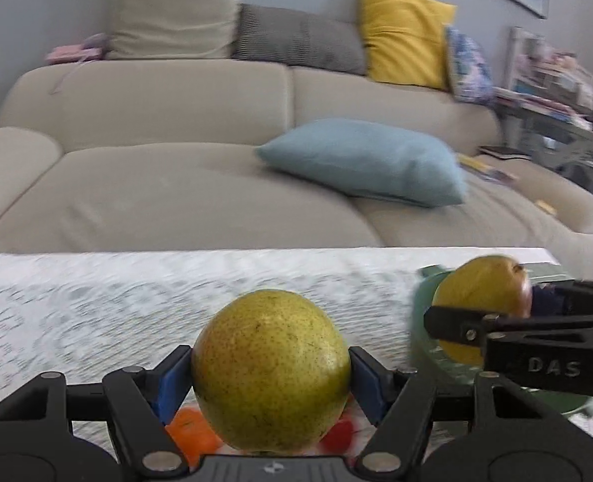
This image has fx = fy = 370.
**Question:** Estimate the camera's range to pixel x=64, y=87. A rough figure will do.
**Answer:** 95 centimetres from the camera.

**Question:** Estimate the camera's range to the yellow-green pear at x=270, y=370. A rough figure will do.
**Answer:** 11 centimetres from the camera.

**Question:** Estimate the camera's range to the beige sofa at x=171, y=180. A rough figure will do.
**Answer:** 70 centimetres from the camera.

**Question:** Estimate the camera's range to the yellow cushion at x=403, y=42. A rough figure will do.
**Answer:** 125 centimetres from the camera.

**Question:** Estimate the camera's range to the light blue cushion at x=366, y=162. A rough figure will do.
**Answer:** 74 centimetres from the camera.

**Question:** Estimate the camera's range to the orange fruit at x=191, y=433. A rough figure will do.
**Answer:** 21 centimetres from the camera.

